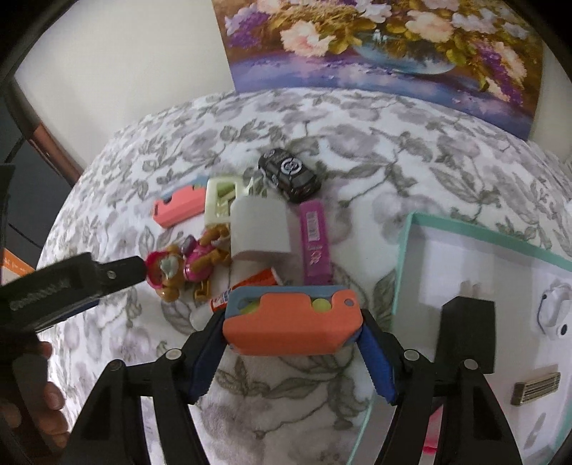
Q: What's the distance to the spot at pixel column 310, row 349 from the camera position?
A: I'd say 10 centimetres.
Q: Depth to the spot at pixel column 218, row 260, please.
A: Roughly 16 centimetres from the viewpoint.
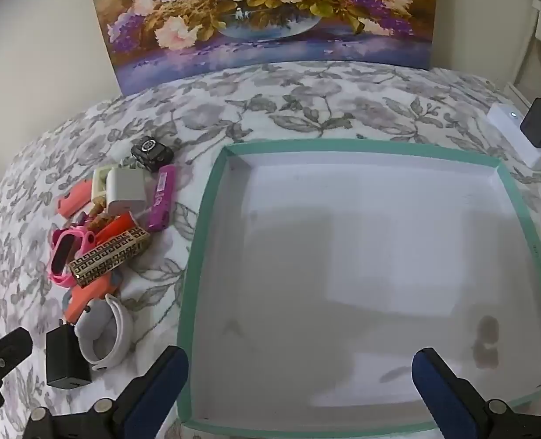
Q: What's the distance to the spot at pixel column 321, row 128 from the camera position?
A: I'd say 29 centimetres.
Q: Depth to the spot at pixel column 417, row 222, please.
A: Roughly 21 centimetres from the viewpoint.
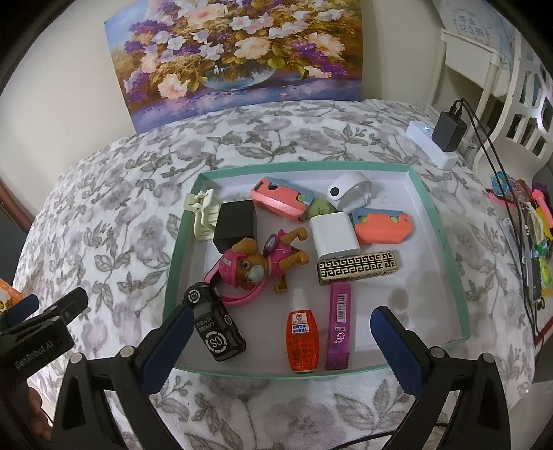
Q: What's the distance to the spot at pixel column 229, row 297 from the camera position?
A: I'd say 19 centimetres.
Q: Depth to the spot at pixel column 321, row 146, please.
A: Roughly 31 centimetres from the viewpoint.
